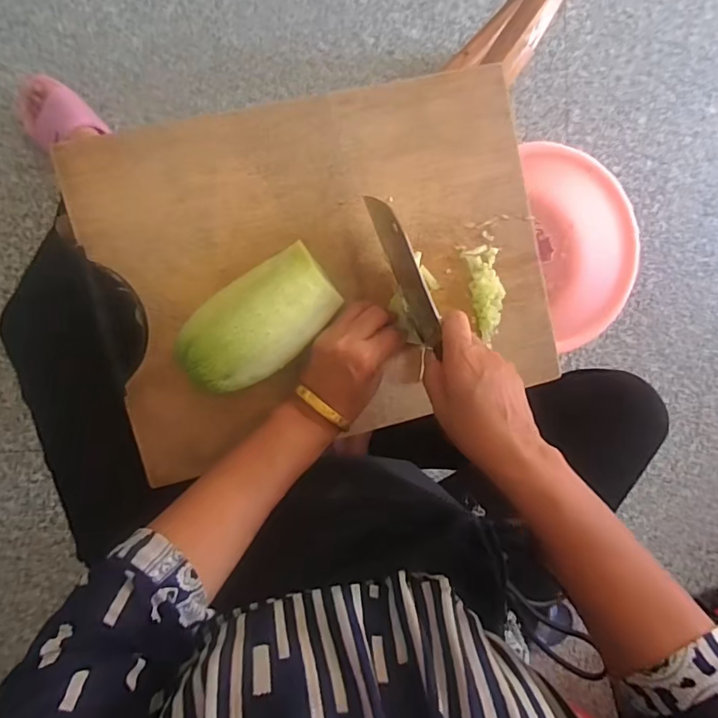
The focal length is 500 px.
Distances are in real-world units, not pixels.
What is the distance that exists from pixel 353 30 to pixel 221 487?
0.781m

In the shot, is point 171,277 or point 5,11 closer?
point 171,277

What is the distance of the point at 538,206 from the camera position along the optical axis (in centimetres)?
86.4

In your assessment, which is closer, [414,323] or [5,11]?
[414,323]

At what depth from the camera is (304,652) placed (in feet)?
0.893

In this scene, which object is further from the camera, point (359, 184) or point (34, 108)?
point (34, 108)

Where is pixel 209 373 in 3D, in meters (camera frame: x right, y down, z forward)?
(-0.112, 0.011, 0.371)

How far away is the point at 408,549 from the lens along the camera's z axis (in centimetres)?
39.1

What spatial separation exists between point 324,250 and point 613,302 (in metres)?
0.596

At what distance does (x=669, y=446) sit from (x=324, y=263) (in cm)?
85.7

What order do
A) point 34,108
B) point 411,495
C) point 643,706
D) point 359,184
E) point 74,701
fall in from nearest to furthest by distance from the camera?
point 74,701
point 643,706
point 411,495
point 359,184
point 34,108

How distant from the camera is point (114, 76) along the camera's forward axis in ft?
2.527

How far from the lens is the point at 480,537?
1.280ft

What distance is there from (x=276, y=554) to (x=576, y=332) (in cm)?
69.2

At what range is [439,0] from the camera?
0.827 meters

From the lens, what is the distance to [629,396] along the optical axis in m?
0.571

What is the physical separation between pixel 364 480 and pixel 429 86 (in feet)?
1.131

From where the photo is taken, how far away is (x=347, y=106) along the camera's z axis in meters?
0.430

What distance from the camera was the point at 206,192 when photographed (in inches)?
16.52

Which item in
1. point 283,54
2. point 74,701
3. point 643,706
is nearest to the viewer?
point 74,701

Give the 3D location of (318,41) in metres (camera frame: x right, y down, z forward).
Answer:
(-0.065, -0.514, 0.805)

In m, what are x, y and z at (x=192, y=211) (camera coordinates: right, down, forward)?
(-0.141, -0.124, 0.419)

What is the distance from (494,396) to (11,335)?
425 mm
